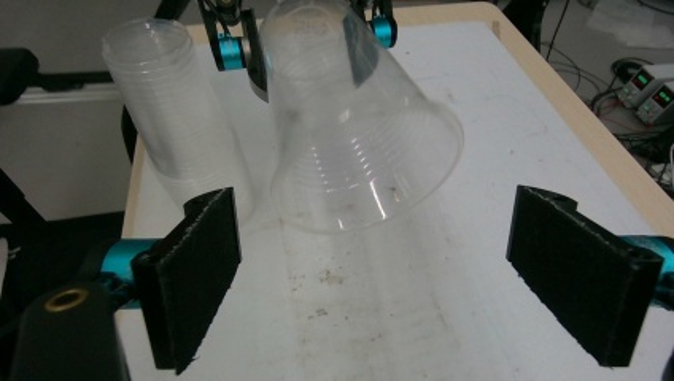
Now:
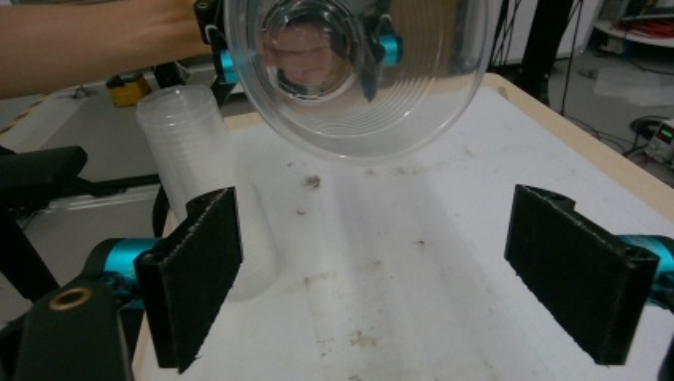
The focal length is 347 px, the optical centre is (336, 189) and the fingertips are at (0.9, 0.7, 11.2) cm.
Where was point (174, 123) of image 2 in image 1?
[147, 70]
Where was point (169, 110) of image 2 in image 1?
[139, 51]
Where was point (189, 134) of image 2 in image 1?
[165, 82]
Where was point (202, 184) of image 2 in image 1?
[178, 132]
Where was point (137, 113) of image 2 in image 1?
[103, 51]
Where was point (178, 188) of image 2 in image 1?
[153, 135]
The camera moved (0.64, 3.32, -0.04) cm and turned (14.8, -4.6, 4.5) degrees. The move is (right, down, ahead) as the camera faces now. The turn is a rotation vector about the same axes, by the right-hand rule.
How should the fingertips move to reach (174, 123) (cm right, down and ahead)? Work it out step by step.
Match in image 1: (147, 70)
Lens distortion: small
With the camera's turn undone = (147, 70) rotated by (-14.8, 4.6, -4.5) degrees = (185, 179)
Shift in y = 179 − 123 = 56 px
Pixels from centre = 179 − 189 = -10 px
Depth = (focal length × move down − pixels from centre × move ahead) / shift = (347 × 3.32 − (-10) × (-0.04)) / 56 = (1152.04 − 0.4) / 56 = 1151.64 / 56 = 20.6 cm
Right of the camera ≈ -9.7 cm
Down from the camera ≈ -4.0 cm
Offset = (right, down, depth) − fingertips = (-9.7, -4.0, 20.6) − (0.9, 0.7, 11.2) = (-10.6, -4.7, 9.4) cm
Between the fingers? no
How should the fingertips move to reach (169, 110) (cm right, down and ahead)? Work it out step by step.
Match in image 1: (139, 51)
Lens distortion: small
With the camera's turn undone = (139, 51) rotated by (-14.8, 4.6, -4.5) degrees = (179, 163)
Shift in y = 163 − 110 = 53 px
Pixels from centre = 163 − 189 = -26 px
Depth = (focal length × move down − pixels from centre × move ahead) / shift = (347 × 3.32 − (-26) × (-0.04)) / 53 = (1152.04 − 1.04) / 53 = 1151 / 53 = 21.7 cm
Right of the camera ≈ -10.6 cm
Down from the camera ≈ -5.0 cm
Offset = (right, down, depth) − fingertips = (-10.6, -5.0, 21.7) − (0.9, 0.7, 11.2) = (-11.5, -5.7, 10.5) cm
Between the fingers? no
